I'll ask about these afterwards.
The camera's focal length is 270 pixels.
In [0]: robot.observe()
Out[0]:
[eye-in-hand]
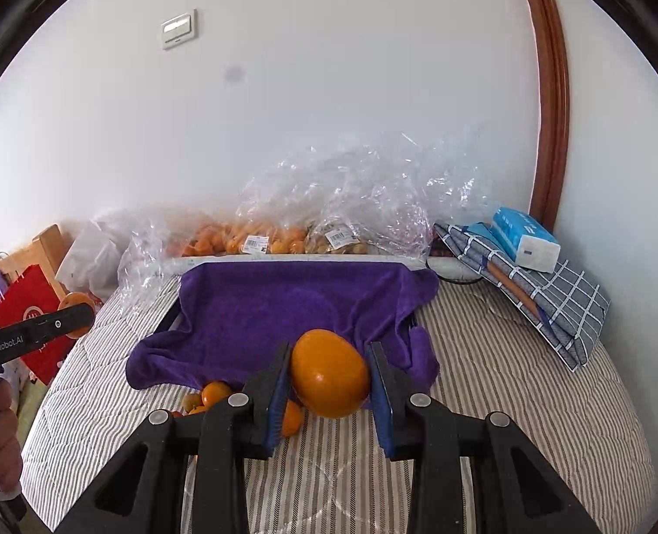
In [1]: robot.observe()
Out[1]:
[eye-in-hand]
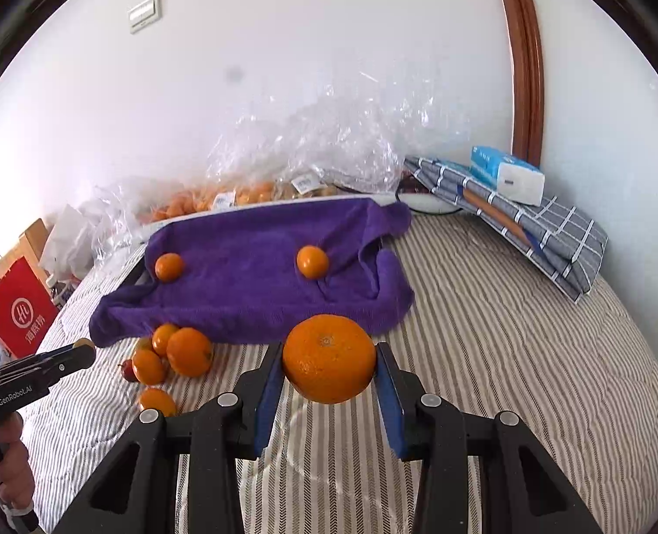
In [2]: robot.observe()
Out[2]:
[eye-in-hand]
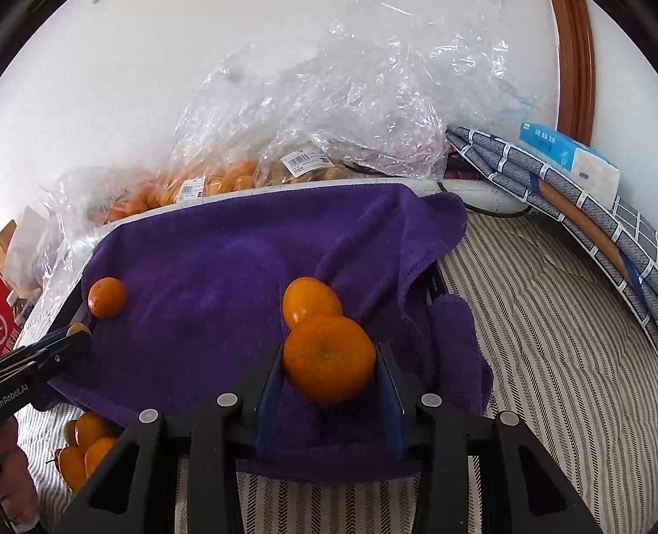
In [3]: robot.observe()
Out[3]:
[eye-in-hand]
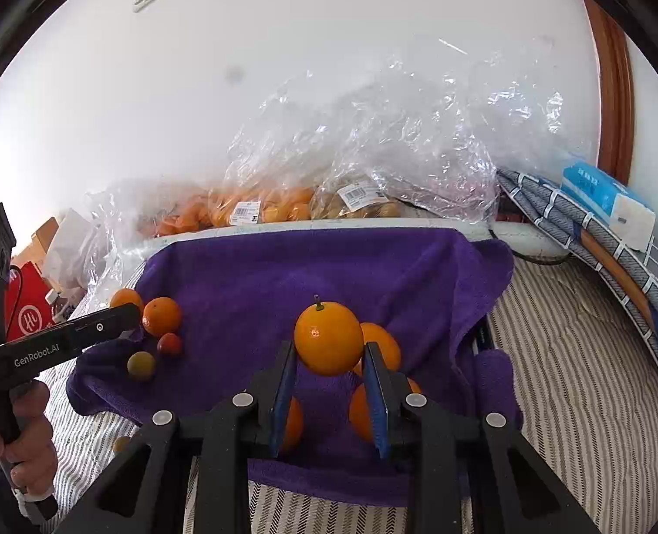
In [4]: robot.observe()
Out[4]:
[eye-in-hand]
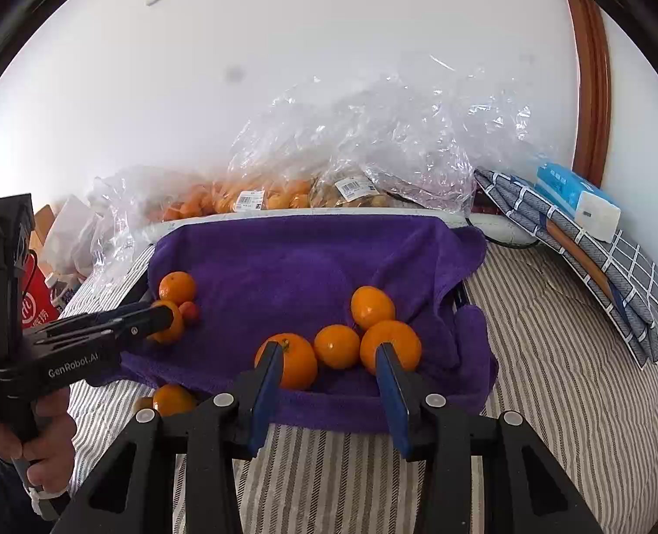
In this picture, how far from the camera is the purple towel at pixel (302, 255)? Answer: ~0.289 metres
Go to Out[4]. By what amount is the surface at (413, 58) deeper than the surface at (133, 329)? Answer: ~0.096 metres
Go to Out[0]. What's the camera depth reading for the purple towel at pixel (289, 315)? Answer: ~0.352 metres
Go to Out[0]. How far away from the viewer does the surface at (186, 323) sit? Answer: ~0.332 metres
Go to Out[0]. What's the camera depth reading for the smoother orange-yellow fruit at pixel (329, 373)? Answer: ~0.091 metres
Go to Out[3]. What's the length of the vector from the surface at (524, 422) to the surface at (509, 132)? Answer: ~0.222 metres
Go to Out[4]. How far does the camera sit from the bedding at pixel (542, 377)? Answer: ~0.148 metres
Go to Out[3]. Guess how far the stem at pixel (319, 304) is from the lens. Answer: ~0.115 metres
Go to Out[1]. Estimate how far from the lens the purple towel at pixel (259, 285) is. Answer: ~0.284 metres
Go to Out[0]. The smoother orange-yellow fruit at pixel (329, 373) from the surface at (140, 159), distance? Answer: ~0.683 metres
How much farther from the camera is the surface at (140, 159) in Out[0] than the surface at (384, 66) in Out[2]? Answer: 0.281 metres
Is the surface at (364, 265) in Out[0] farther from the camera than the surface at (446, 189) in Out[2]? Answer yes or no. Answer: yes
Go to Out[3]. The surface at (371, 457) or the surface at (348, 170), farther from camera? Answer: the surface at (348, 170)
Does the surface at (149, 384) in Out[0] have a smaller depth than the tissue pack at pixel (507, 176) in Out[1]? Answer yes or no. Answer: yes
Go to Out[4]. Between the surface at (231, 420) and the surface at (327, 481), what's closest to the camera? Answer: the surface at (231, 420)
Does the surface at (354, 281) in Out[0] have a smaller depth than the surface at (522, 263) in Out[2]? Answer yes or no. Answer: no
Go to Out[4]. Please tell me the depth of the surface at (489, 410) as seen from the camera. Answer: ~0.141 metres
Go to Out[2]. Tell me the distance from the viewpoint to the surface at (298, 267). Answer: ~0.192 metres
